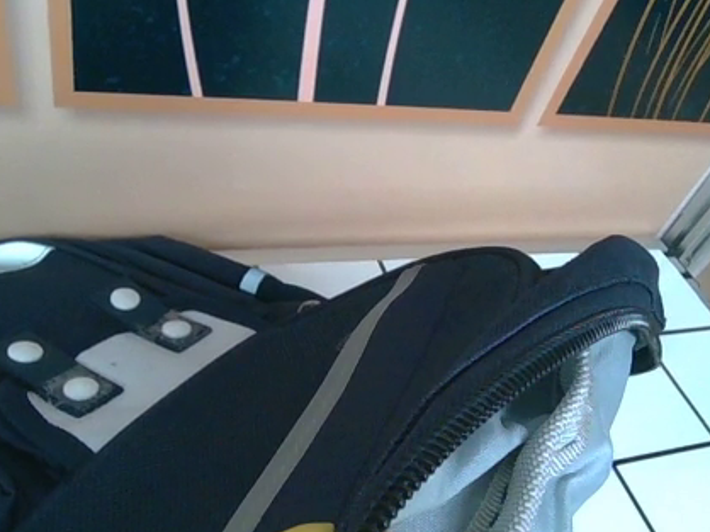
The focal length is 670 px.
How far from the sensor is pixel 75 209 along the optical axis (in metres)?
0.447

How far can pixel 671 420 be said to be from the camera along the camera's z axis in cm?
49.1

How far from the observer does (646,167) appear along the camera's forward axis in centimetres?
62.0

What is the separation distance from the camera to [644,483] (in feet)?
1.449

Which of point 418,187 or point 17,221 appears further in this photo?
point 418,187

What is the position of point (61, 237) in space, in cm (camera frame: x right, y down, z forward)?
(-20.2, -2.0, 45.6)

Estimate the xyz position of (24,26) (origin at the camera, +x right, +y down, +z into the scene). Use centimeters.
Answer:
(-17.6, -12.7, 35.8)

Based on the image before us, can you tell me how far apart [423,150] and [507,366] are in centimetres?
44.4

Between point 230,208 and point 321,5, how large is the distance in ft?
0.513

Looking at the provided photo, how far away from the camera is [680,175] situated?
64.6 centimetres

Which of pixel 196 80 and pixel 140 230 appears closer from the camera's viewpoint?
pixel 196 80

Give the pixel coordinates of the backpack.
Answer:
[213,412]

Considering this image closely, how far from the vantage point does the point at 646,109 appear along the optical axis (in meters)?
0.564

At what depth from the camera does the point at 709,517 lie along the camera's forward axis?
436 mm

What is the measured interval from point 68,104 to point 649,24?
0.403 metres

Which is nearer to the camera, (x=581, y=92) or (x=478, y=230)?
(x=581, y=92)

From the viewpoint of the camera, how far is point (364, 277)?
1.669 feet

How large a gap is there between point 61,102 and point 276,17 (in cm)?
13.5
